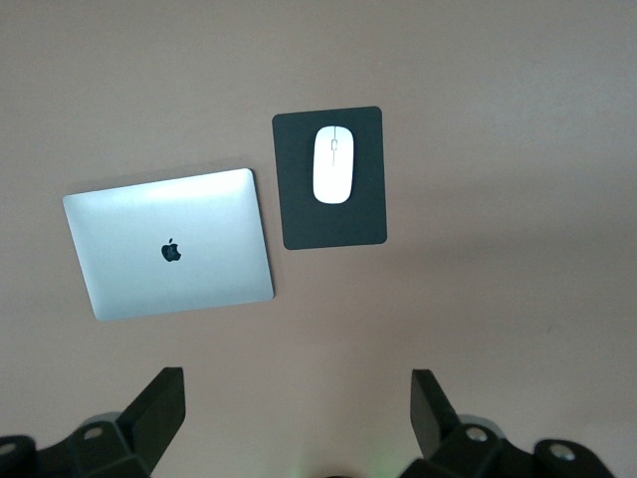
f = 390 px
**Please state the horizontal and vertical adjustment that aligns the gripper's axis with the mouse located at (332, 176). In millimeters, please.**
right 26 millimeters, up 125 millimeters

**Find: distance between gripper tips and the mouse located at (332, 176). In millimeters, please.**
447 millimeters

